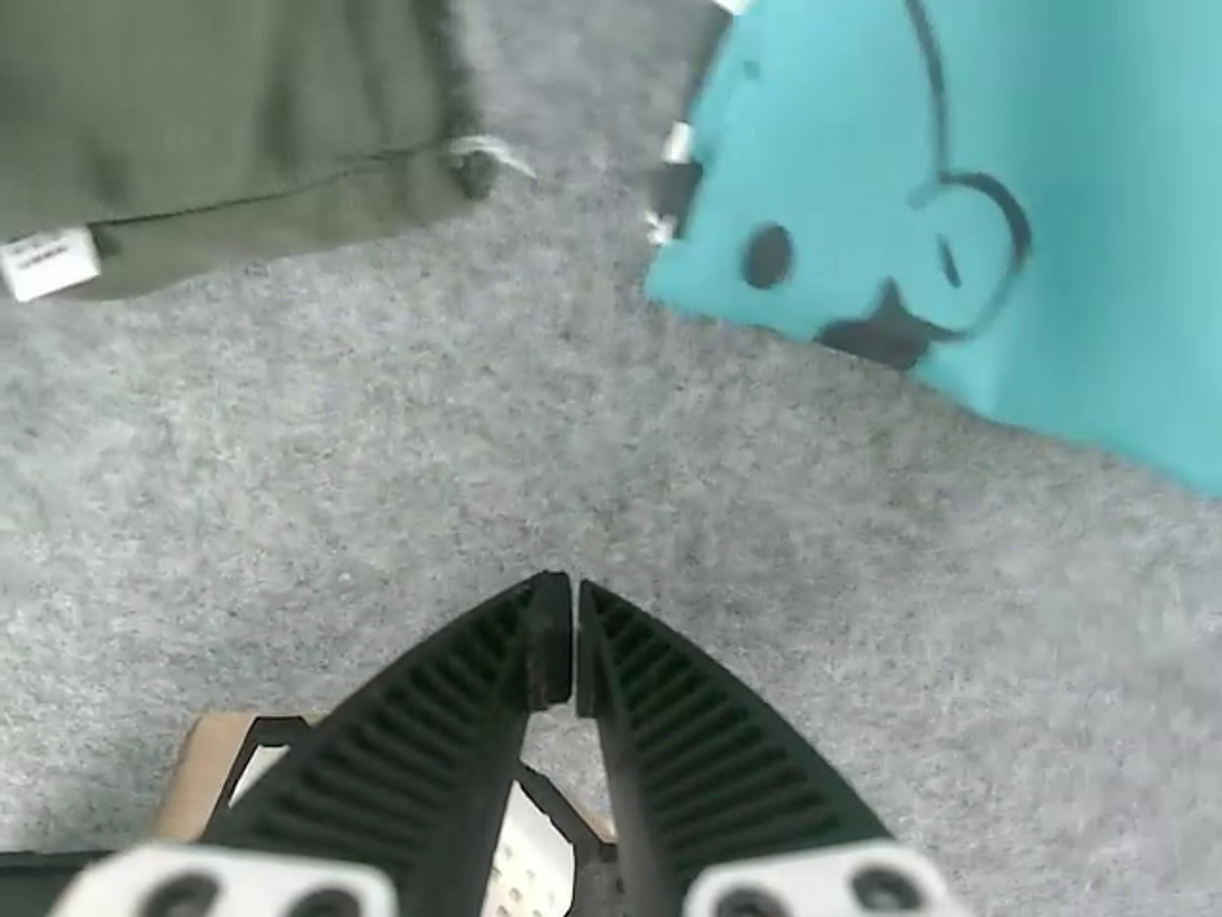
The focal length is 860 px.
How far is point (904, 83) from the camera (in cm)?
14.0
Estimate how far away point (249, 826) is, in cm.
7.9
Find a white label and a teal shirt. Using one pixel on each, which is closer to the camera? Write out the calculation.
White label: at (48, 266), depth ≈ 18.9 cm
Teal shirt: at (976, 211), depth ≈ 15.1 cm
Depths: 15.1 < 18.9
Closer to the camera: teal shirt
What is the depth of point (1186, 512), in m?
0.211
